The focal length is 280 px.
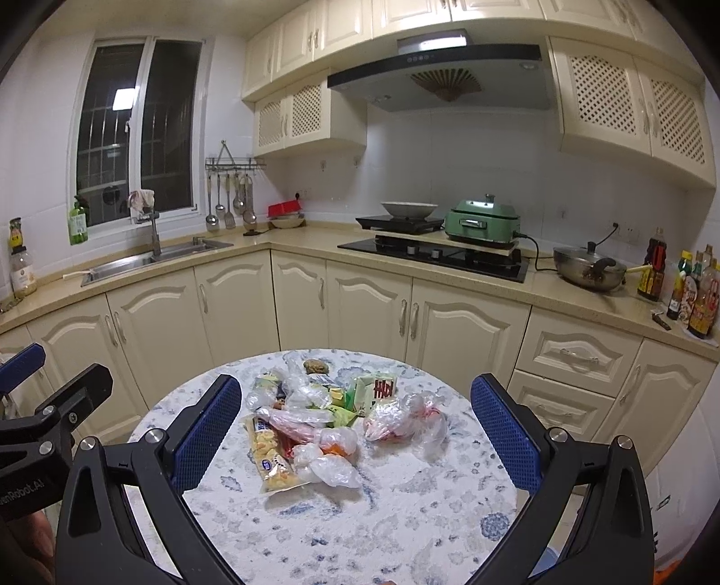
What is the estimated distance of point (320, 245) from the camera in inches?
48.56

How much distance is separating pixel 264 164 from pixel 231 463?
1.980m

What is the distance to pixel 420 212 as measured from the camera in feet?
3.459

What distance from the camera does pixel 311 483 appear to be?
0.280 m

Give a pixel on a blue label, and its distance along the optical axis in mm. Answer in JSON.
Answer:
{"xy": [266, 463], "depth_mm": 273}

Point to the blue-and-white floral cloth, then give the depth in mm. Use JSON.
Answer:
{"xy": [405, 518], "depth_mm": 232}

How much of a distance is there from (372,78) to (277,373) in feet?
3.670

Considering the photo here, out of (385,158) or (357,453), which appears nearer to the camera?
(357,453)

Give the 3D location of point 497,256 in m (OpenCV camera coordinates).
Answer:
(0.527, -0.145, 0.909)

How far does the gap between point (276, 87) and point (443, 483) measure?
6.544ft

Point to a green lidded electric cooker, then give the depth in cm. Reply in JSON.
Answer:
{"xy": [484, 221], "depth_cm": 78.9}

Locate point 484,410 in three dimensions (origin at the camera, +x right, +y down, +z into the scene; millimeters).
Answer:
(55, 48, 100)

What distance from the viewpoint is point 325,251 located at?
113.0cm

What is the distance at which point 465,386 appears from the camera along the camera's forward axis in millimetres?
890

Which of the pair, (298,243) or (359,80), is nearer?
(359,80)

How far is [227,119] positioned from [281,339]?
1.548 meters

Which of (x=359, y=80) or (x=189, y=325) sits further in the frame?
(x=189, y=325)

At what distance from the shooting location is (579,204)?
875 mm

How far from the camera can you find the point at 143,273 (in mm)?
888

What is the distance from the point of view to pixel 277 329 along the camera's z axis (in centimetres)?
154.3
